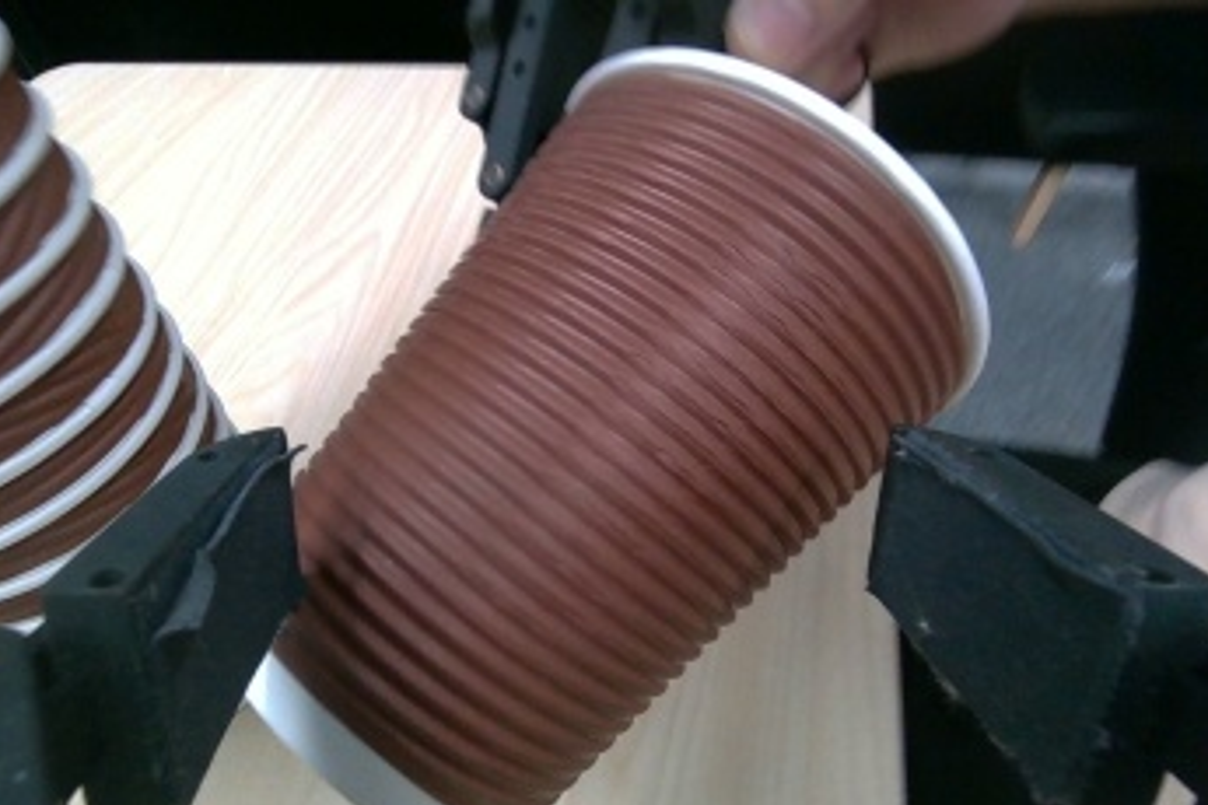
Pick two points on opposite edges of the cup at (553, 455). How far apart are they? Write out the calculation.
Physical size ≈ 12.5 cm
Edges: (281, 731), (872, 134)
Apparent size = √((872 - 281)² + (731 - 134)²) = 840 px
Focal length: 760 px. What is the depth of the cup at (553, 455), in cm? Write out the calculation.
Depth = focal length × physical size / apparent size = 760 × 12.5 / 840 = 11.3 cm
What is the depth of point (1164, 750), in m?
0.065
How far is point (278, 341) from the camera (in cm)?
34.1
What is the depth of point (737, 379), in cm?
10.6
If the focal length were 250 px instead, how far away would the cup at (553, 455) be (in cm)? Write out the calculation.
Depth = focal length × physical size / apparent size = 250 × 12.5 / 840 = 3.7 cm
